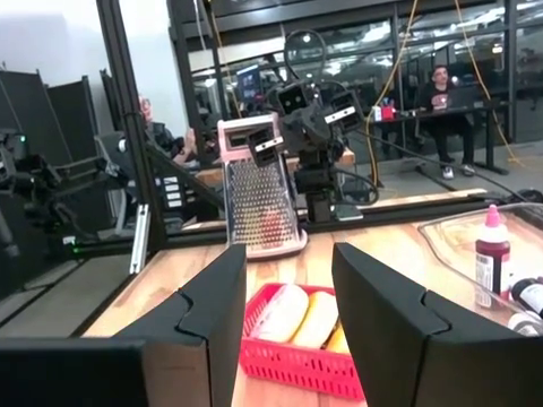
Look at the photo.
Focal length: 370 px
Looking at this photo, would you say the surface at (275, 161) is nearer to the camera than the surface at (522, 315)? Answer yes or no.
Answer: No.
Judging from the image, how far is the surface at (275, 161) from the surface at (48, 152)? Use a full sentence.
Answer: From the surface at (275, 161) to the surface at (48, 152) it is 11.1 feet.
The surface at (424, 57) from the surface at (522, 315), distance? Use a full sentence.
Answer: Between the surface at (424, 57) and the surface at (522, 315), the distance is 14.4 feet.
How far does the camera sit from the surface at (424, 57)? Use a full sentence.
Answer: From the lens, the surface at (424, 57) is about 13.6 feet away.
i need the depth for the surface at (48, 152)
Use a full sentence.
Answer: The z-distance from the camera to the surface at (48, 152) is 10.8 feet.
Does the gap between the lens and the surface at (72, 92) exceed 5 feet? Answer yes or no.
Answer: Yes.
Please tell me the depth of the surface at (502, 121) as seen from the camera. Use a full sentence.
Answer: The camera sees the surface at (502, 121) at a depth of 14.1 feet.
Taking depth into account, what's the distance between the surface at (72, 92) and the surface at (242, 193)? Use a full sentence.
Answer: The surface at (72, 92) and the surface at (242, 193) are 11.2 feet apart.
